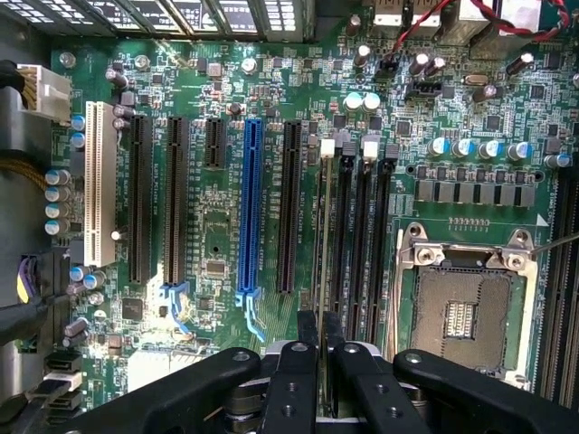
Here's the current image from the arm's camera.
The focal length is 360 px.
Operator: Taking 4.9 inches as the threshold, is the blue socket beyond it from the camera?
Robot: yes
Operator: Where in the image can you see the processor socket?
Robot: (461, 317)
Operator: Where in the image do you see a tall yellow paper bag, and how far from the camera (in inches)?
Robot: not in the image
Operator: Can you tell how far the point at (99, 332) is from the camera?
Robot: 7.9 inches
